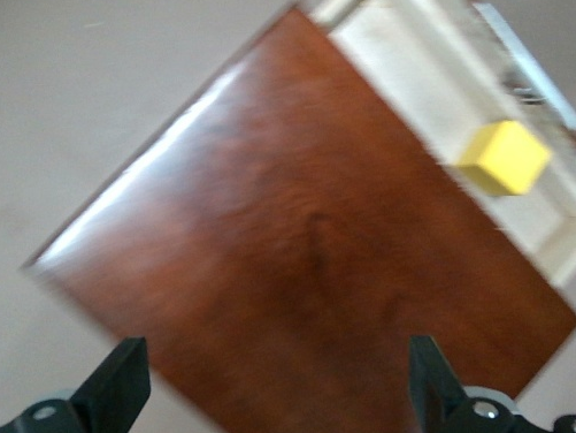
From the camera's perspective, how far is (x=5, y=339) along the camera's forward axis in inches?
19.01

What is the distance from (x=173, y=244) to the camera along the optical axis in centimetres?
30.4

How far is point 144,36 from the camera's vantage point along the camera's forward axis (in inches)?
19.08

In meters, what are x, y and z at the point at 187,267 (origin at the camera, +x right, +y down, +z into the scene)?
(-0.069, 0.035, 0.307)

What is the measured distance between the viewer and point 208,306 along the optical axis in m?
0.310

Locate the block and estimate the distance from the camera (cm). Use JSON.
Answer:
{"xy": [502, 157], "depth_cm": 47.0}

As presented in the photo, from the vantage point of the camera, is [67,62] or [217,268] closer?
[217,268]

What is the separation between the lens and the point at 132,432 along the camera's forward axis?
51.3cm

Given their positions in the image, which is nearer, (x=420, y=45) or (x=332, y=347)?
(x=332, y=347)

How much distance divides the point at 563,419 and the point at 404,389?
25.7cm

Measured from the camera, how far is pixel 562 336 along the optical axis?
362mm

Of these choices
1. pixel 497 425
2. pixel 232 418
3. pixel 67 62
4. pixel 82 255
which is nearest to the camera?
pixel 497 425

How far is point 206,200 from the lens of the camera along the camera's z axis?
306 millimetres

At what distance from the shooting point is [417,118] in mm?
509

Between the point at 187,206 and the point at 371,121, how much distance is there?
0.473 ft

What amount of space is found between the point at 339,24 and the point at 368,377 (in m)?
0.354

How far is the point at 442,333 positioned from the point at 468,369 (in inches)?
1.51

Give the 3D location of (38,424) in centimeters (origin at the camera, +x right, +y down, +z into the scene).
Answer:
(-6.0, 5.0, 10.7)

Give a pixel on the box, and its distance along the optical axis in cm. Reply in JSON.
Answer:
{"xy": [294, 264], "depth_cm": 31.9}
